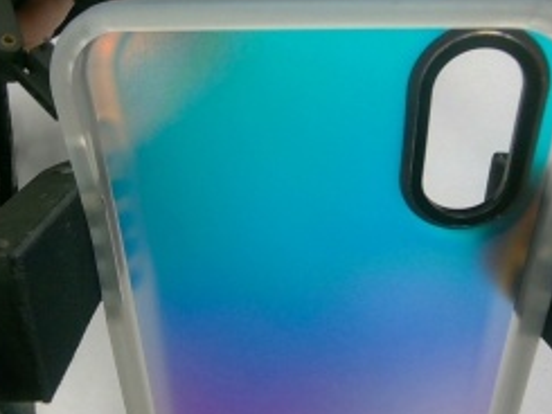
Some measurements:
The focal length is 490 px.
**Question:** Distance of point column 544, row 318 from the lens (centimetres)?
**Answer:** 8.1 cm

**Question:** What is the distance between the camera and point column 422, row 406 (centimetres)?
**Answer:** 9.1 cm

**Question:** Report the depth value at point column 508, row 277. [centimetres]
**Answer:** 7.9 cm

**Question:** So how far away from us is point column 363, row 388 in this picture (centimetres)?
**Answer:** 9.1 cm

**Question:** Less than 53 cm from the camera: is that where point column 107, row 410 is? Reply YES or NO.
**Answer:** YES

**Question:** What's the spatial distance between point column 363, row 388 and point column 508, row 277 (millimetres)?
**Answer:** 32 mm

